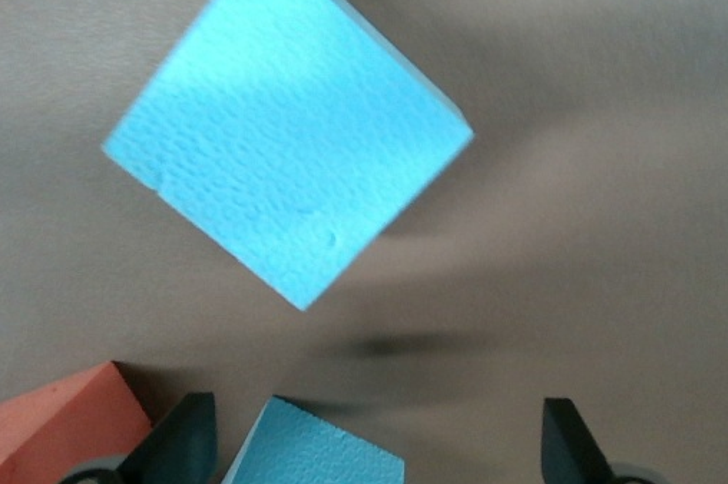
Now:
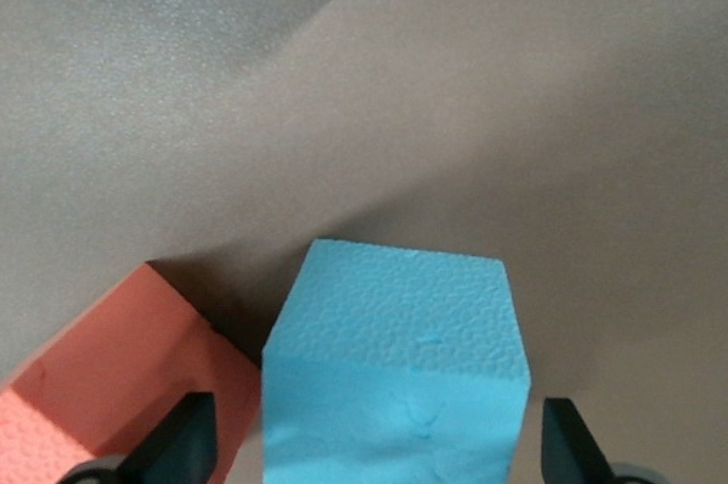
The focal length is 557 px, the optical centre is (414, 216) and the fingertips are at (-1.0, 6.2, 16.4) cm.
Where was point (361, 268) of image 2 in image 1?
[300, 441]
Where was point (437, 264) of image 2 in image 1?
[357, 452]
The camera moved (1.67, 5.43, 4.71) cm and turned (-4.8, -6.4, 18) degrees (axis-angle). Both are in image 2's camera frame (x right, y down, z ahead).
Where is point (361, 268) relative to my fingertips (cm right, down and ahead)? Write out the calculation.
Same point in image 1: (300, 441)
Lens distortion: small
With the camera's turn undone = (300, 441) rotated by (4.8, 6.4, -18) degrees = (430, 401)
Shift in y = 401 - 268 = 133 px
Pixels from centre = 401 - 216 = 185 px
Depth = (focal length * move down - pixels from centre * move ahead) / shift = (557 * 5.43 - 185 * 4.71) / 133 = (3024.51 - 871.35) / 133 = 2153.16 / 133 = 16.2 cm
Right of the camera = (x - centre x) * depth / focal length = (361 - 414) * 16.2 / 557 = -1.5 cm
Down from the camera = (y - centre y) * depth / focal length = (268 - 216) * 16.2 / 557 = 1.5 cm
From the fingertips = (right, down, depth) - fingertips = (-1.5, 1.5, 16.2) - (-1.0, 6.2, 16.4) = (-0.5, -4.7, -0.2) cm
Is that point where the fingertips would close? no
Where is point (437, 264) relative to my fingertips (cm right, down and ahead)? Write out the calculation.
Same point in image 1: (357, 452)
Lens distortion: small
With the camera's turn undone = (357, 452) rotated by (4.8, 6.4, -18) degrees = (485, 396)
Shift in y = 396 - 264 = 132 px
Pixels from centre = 396 - 216 = 180 px
Depth = (focal length * move down - pixels from centre * move ahead) / shift = (557 * 5.43 - 180 * 4.71) / 132 = (3024.51 - 847.8) / 132 = 2176.71 / 132 = 16.5 cm
Right of the camera = (x - centre x) * depth / focal length = (437 - 414) * 16.5 / 557 = 0.7 cm
Down from the camera = (y - centre y) * depth / focal length = (264 - 216) * 16.5 / 557 = 1.4 cm
From the fingertips = (right, down, depth) - fingertips = (0.7, 1.4, 16.5) - (-1.0, 6.2, 16.4) = (1.7, -4.8, 0.1) cm
Is that point where the fingertips would close? no
